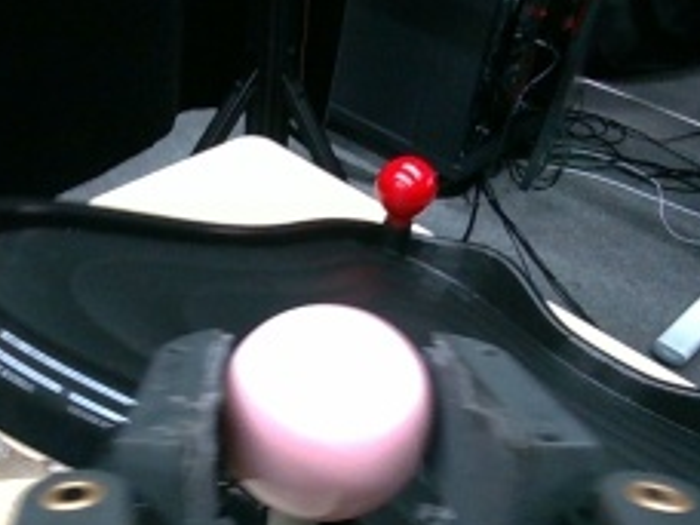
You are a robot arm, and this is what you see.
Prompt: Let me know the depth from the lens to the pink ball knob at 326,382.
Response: About 0.09 m.

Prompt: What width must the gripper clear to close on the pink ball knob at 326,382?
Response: About 0.03 m.

